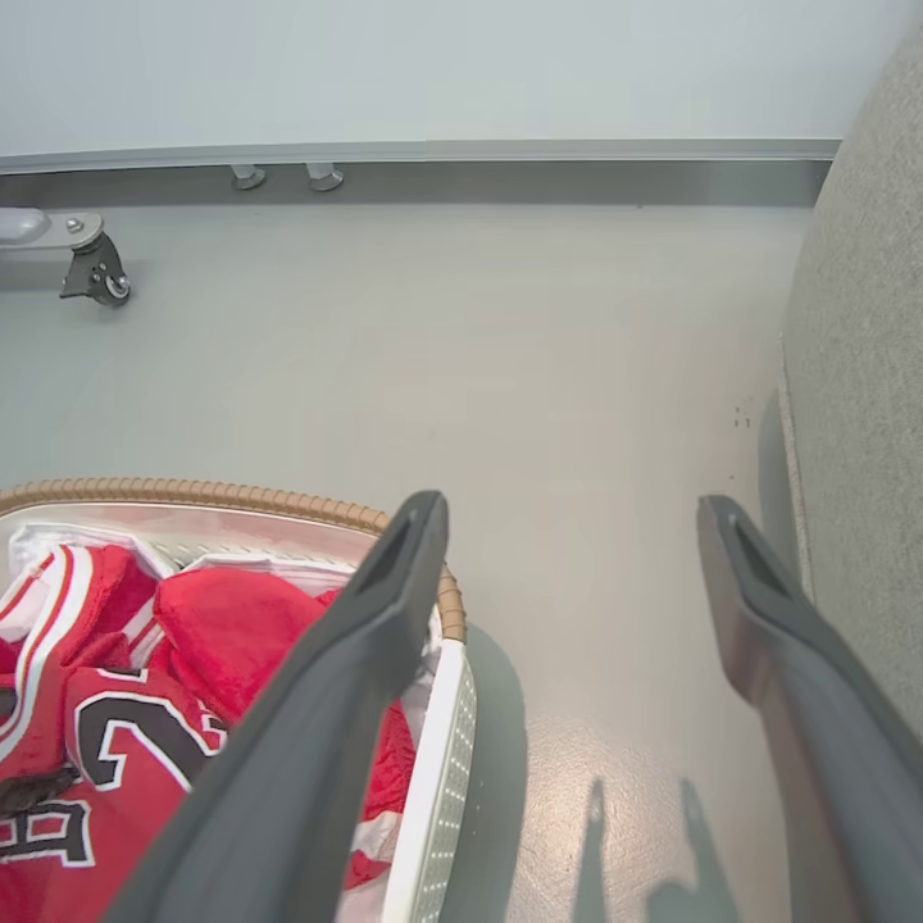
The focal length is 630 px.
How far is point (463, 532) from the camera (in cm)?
48.0
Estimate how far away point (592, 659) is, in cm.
42.1
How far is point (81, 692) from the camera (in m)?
0.264
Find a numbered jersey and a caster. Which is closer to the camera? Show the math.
Numbered jersey: pixel (113, 715), depth ≈ 26.0 cm
Caster: pixel (95, 277), depth ≈ 61.9 cm
Compare the depths: 26.0 < 61.9
Closer: numbered jersey
